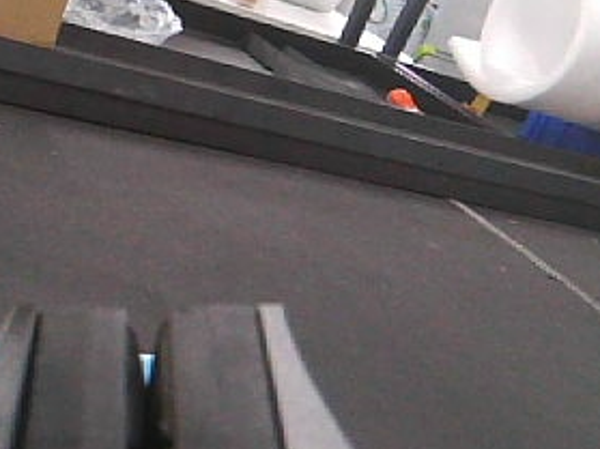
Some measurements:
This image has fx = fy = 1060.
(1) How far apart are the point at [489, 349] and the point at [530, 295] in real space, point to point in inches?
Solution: Around 7.9 inches.
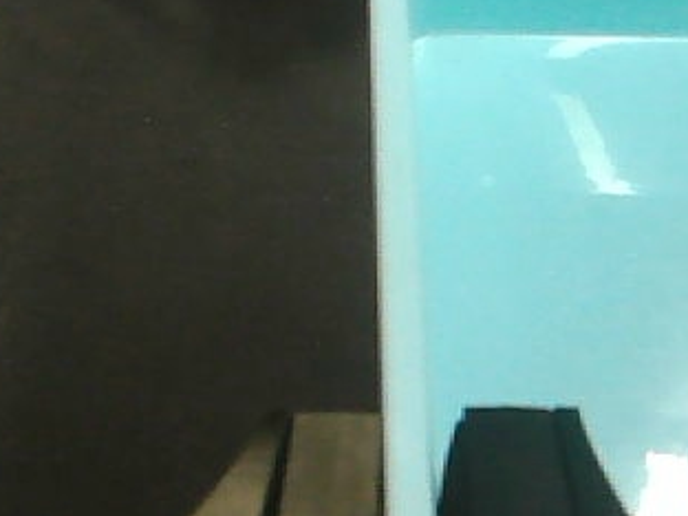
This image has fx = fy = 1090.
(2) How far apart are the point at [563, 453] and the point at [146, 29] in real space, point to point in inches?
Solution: Around 25.2 inches.
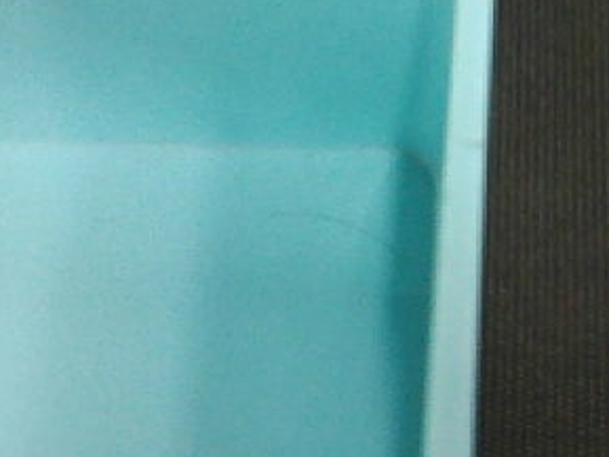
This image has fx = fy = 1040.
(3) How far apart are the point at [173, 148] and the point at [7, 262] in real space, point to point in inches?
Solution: Around 1.6 inches.
